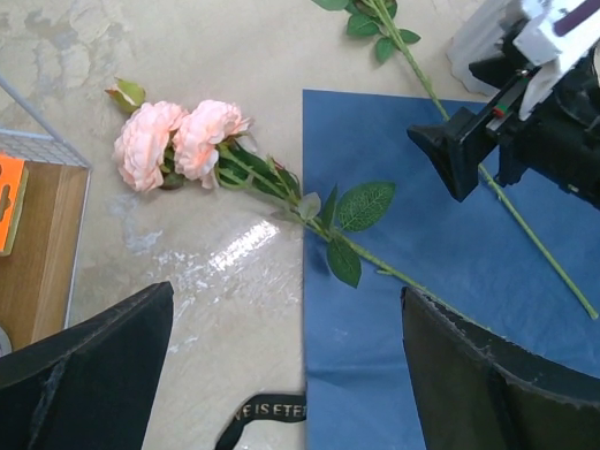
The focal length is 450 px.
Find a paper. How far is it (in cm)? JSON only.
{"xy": [465, 250], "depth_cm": 45.3}
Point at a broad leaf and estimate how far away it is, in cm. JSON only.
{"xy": [365, 204], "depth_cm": 34.8}
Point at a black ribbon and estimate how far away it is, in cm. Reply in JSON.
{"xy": [286, 409], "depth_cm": 38.8}
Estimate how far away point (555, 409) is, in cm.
5.8
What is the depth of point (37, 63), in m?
0.401
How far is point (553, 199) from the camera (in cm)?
48.1
